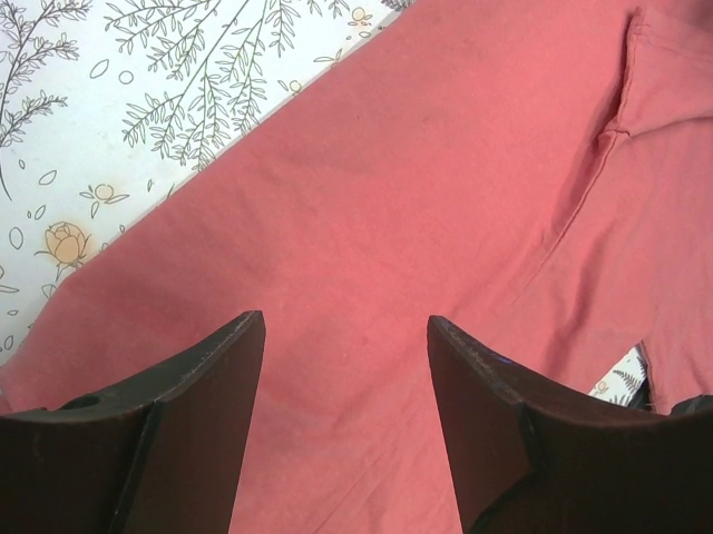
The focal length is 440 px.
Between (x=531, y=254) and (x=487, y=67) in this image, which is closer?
(x=487, y=67)

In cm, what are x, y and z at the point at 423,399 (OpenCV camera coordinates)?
(4.9, 8.3, 28.2)

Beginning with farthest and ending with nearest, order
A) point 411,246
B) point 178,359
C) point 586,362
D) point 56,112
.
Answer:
point 586,362 → point 411,246 → point 56,112 → point 178,359

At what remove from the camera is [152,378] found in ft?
0.289

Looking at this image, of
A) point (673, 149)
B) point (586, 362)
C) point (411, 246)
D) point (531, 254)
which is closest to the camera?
point (411, 246)

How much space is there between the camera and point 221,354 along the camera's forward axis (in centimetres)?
10.4

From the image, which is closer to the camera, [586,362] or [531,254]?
[531,254]

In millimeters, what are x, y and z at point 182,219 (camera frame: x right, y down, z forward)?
(-81, -25, 214)

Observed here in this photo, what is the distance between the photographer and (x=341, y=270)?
0.250 m

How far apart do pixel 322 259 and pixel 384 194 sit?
0.174ft

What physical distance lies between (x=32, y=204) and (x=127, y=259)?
47 millimetres

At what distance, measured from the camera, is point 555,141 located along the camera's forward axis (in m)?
0.296

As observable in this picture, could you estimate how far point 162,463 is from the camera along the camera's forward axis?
0.071m

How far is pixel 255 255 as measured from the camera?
0.231 metres

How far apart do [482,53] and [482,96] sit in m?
0.026

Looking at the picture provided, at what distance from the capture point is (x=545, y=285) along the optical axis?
0.309 metres

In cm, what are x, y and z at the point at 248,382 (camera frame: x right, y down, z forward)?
(-3.0, 3.4, 13.3)

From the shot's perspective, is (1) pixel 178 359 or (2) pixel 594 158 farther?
(2) pixel 594 158

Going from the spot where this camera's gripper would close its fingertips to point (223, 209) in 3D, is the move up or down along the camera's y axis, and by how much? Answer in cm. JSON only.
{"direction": "up", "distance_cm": 4.9}

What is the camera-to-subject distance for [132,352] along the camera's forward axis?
0.210 meters

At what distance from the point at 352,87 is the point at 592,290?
0.228 m

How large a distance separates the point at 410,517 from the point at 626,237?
0.859 ft

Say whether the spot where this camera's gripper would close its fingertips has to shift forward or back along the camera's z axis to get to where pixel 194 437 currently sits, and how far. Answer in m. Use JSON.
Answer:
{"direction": "back", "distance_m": 0.063}

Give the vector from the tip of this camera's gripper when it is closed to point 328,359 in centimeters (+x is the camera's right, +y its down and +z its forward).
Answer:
(-1.0, 3.3, 10.4)

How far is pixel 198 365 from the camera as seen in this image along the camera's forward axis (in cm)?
9.6

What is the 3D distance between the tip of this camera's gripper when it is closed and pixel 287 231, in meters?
0.099

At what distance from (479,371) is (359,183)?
0.171m
